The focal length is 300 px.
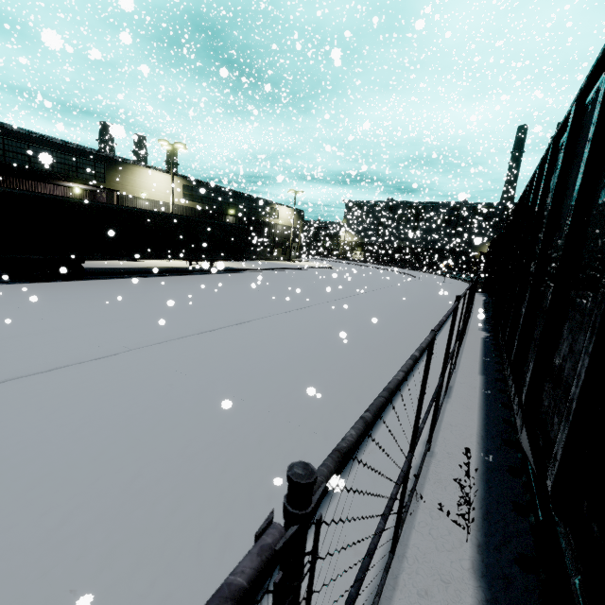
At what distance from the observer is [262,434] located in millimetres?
4121

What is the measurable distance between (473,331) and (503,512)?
10.1 meters

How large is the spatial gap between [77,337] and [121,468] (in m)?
5.80

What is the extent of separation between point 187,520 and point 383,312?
1168cm

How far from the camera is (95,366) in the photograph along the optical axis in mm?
5602

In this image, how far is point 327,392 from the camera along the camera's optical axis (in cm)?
547

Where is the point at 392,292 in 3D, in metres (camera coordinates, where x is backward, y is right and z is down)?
(-20.47, 6.11, -0.67)

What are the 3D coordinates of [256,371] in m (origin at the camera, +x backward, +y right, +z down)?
(-6.08, -0.92, 1.38)

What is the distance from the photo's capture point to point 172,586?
2.25 meters

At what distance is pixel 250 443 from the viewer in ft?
12.8

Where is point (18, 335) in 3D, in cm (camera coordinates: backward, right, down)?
(-738, -693, 80)

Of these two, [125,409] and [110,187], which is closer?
[125,409]

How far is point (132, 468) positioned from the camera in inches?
130

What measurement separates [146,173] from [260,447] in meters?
28.8

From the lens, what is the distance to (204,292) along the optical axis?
15164mm

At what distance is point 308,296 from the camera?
1716 cm

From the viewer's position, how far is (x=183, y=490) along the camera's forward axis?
10.2ft

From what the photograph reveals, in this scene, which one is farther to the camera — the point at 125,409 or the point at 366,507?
the point at 125,409

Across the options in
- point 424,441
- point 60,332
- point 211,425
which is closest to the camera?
point 211,425

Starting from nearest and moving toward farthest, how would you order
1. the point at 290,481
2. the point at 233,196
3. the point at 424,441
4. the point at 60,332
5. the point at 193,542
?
the point at 290,481 < the point at 193,542 < the point at 424,441 < the point at 60,332 < the point at 233,196

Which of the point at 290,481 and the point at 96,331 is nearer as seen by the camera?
the point at 290,481

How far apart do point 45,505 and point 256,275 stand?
72.7 feet

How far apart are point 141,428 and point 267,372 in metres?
2.52
